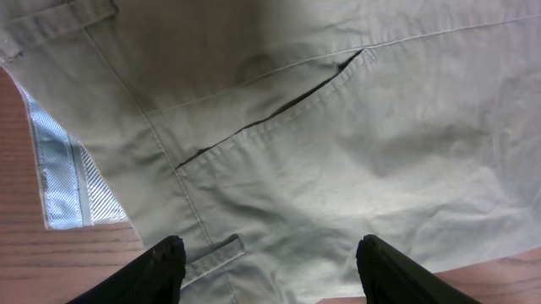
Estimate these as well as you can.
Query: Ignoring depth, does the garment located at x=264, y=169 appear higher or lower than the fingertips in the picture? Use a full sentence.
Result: In the picture, the garment located at x=264, y=169 appears higher than the fingertips.
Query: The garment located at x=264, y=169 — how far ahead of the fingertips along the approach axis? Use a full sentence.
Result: The forward offset of the garment located at x=264, y=169 from the gripper's fingertips along the tool axis is 10.3 centimeters.
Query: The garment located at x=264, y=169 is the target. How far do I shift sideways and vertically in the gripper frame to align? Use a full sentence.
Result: To center the garment located at x=264, y=169 on the tool axis, the gripper moves 0.5 centimeters left and 2.6 centimeters down.
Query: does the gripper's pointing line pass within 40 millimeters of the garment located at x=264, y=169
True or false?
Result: true
